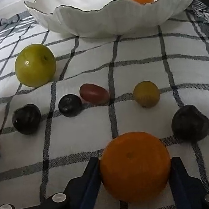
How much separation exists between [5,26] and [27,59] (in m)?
0.325

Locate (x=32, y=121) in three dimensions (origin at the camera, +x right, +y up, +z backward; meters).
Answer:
(-0.065, -0.015, -0.162)

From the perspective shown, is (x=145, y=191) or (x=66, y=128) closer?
(x=145, y=191)

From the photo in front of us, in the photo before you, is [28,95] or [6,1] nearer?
[28,95]

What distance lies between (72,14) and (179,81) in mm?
136

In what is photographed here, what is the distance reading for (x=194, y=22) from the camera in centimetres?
25.6

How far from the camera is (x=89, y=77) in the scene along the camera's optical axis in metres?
0.205

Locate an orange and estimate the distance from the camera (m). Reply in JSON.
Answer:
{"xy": [135, 166], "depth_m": 0.099}

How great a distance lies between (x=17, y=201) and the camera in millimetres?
129

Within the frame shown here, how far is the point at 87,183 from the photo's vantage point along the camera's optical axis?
9.1 centimetres

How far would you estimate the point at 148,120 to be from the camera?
0.155 m

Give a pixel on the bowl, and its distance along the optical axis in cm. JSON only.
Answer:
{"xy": [83, 19], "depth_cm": 20.0}

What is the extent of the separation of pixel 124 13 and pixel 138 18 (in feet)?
0.071

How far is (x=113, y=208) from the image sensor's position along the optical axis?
4.51 inches

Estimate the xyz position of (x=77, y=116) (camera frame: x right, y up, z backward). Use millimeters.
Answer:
(-25, -11, -173)

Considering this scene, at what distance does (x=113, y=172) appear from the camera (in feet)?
0.336

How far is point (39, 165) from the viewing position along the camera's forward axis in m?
0.148

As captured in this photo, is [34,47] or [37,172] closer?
[37,172]

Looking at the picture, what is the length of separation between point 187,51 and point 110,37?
0.107 m
